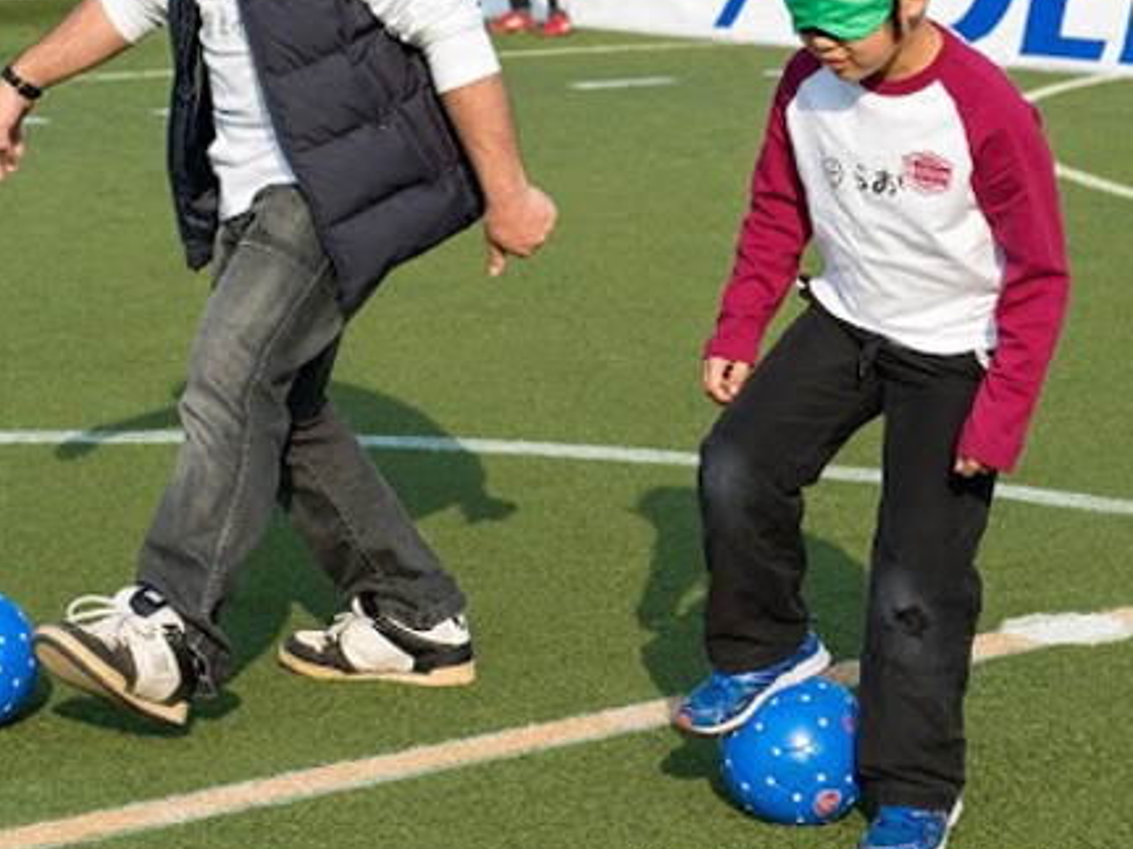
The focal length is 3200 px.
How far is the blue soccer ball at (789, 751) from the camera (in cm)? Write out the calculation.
Edges: (811, 678), (811, 826)
True span: about 26.2 cm
Apparent span = 826 - 678 = 148 px
Distance from the camera = focal length * true span / apparent span = 3200 * 26.2 / 148 = 566.5 cm
